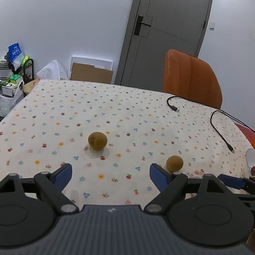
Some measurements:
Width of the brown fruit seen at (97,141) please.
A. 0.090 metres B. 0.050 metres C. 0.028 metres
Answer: C.
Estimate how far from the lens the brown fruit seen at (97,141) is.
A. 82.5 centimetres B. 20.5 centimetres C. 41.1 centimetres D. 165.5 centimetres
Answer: B.
